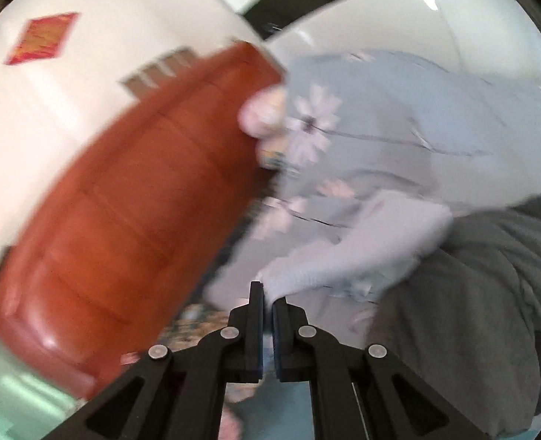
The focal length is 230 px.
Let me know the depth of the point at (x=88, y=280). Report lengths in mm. around 521 millimetres
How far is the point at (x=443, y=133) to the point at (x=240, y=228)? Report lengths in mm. around 756 millimetres
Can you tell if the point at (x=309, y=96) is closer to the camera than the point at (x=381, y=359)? no
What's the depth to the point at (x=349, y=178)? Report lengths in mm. around 510 millimetres
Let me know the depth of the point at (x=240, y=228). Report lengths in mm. around 861 millimetres
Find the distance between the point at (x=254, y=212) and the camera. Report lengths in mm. around 883 millimetres
